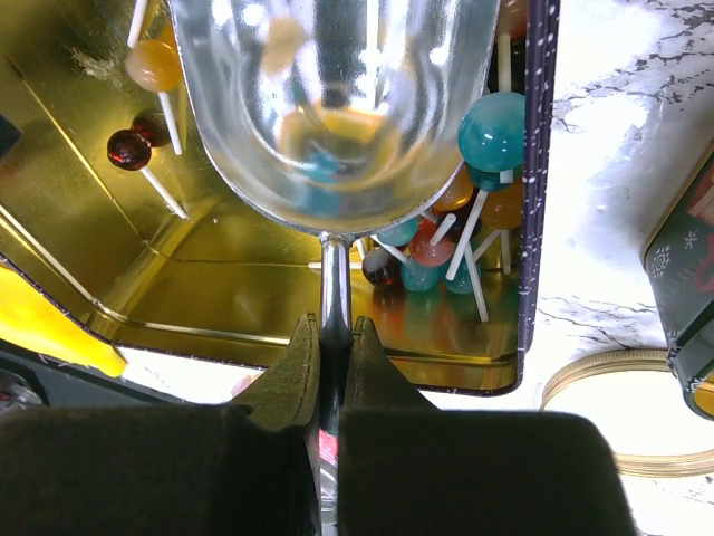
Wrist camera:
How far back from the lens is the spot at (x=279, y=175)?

98 millimetres

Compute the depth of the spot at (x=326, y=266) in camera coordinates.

106 millimetres

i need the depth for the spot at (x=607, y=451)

33 millimetres

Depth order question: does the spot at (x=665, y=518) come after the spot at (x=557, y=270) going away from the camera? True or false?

true

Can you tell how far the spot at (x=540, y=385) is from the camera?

205 millimetres

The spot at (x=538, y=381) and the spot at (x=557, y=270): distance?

69 millimetres

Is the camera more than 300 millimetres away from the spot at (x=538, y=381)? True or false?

false

